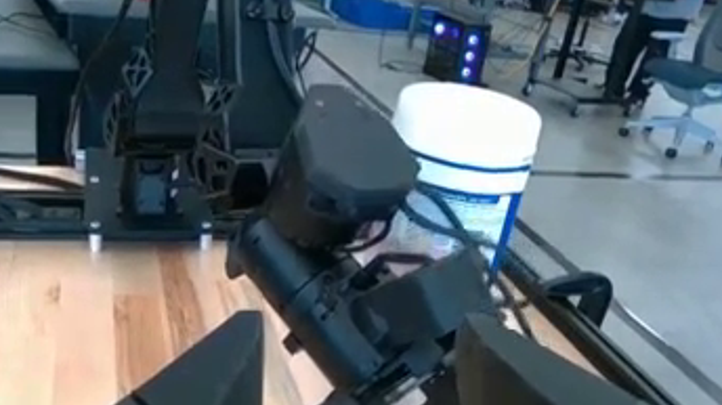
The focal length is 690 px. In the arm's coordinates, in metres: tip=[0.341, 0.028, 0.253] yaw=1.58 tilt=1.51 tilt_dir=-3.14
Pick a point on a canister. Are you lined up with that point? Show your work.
Canister: pixel (464, 158)
Going straight down, the gripper lands: below the image
Error right in the image: about 0.115 m
Error up in the image: about 0.357 m
Image right, in the arm's axes = (cos(yaw), sin(yaw)) = (cos(1.58), sin(1.58)) = (-0.009, 1.000)
Image up, in the arm's axes = (-sin(yaw), cos(yaw)) = (-1.000, -0.009)
Move = error right * image right + error up * image up = 0.115 * (-0.009, 1.000) + 0.357 * (-1.000, -0.009) = (-0.358, 0.112) m
Target = tip + move = (0.341, 0.028) + (-0.358, 0.112) = (-0.017, 0.140) m
Length of the move = sqrt((-0.358)^2 + 0.112^2) = 0.375 m
Lined up (within 0.02 m)? 0.375 >= 0.02, so no
